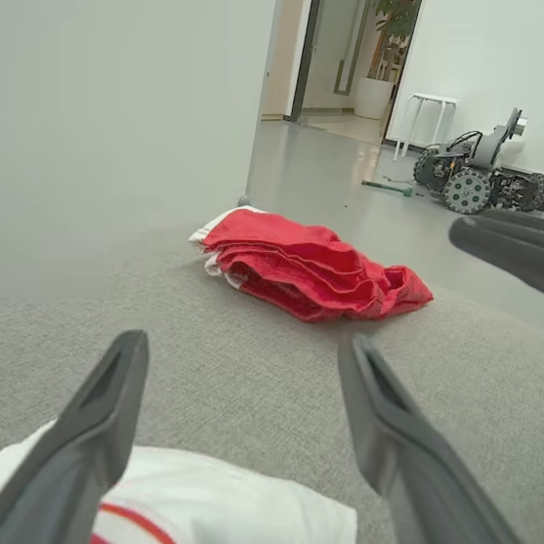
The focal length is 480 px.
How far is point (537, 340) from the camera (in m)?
0.405
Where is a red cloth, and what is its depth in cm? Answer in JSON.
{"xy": [299, 267], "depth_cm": 33.9}
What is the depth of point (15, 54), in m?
0.581
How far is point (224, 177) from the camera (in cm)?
102.2
